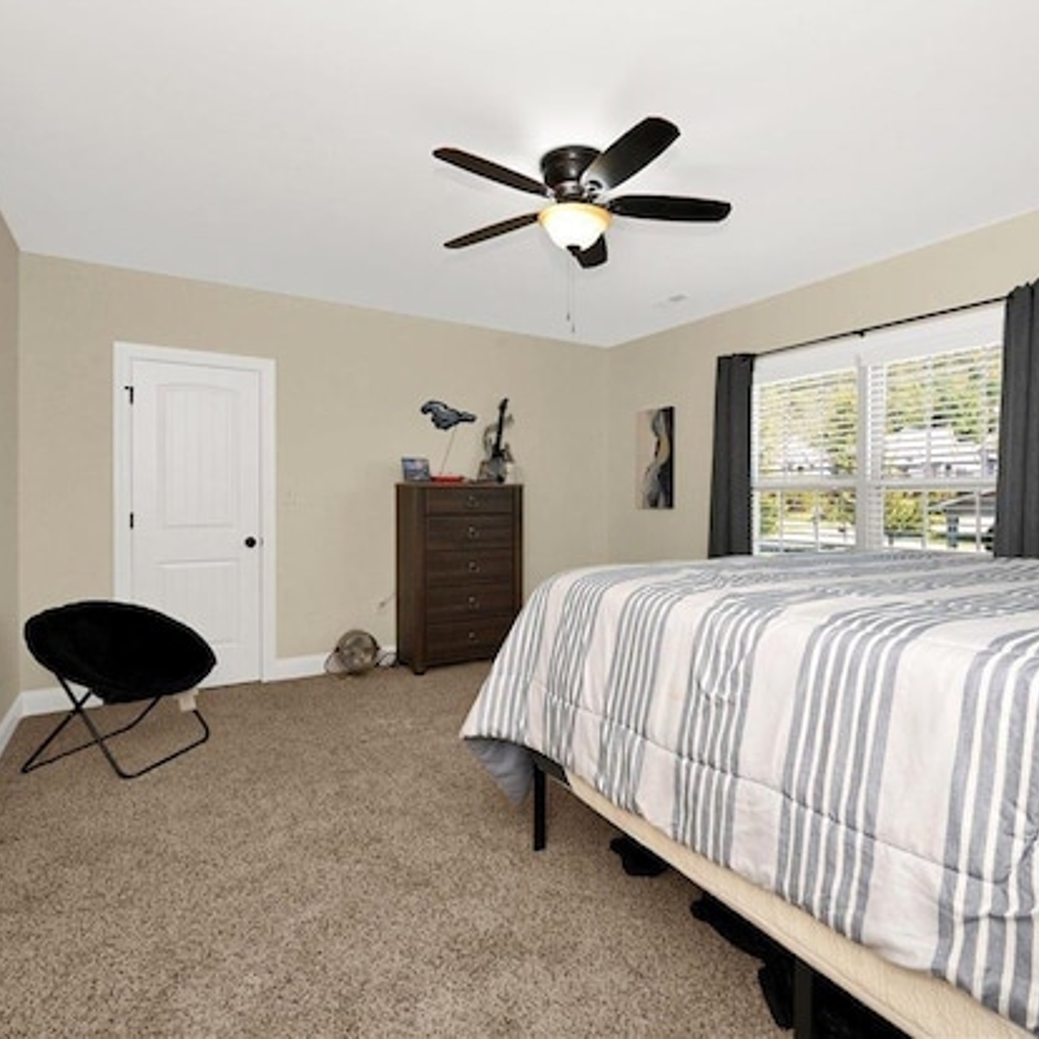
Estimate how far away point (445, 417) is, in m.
4.832
